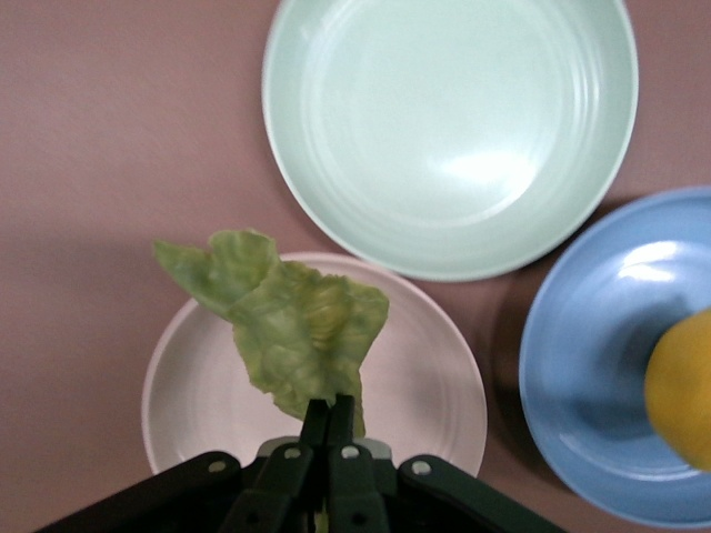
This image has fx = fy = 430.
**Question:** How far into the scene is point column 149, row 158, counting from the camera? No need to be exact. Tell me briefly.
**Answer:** The camera is separated from point column 149, row 158 by 26 cm.

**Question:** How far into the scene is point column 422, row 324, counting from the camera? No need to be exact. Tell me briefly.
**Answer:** The camera is separated from point column 422, row 324 by 25 cm.

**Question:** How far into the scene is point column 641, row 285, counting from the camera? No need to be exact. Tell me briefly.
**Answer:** The camera is separated from point column 641, row 285 by 26 cm.

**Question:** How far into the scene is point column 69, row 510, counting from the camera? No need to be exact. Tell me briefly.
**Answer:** The camera is separated from point column 69, row 510 by 28 cm.

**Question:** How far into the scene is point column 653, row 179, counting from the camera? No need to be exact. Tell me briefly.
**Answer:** The camera is separated from point column 653, row 179 by 25 cm.

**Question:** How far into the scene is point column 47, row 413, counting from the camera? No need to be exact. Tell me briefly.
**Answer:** The camera is separated from point column 47, row 413 by 28 cm.

